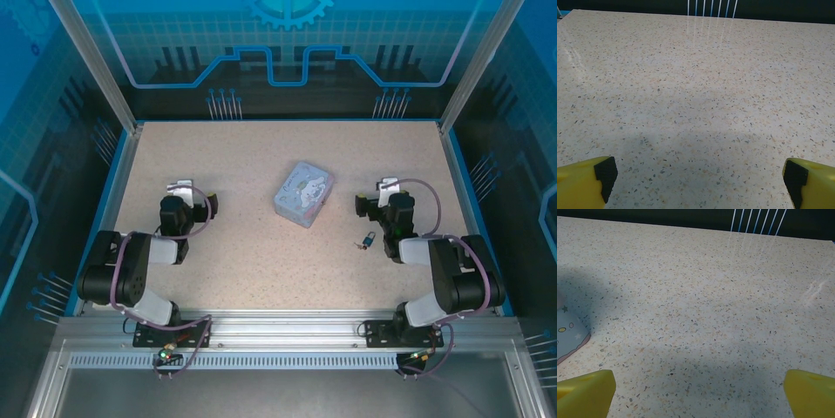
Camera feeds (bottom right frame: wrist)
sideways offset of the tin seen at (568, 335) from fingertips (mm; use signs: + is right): -128
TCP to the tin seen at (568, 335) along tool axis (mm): 71
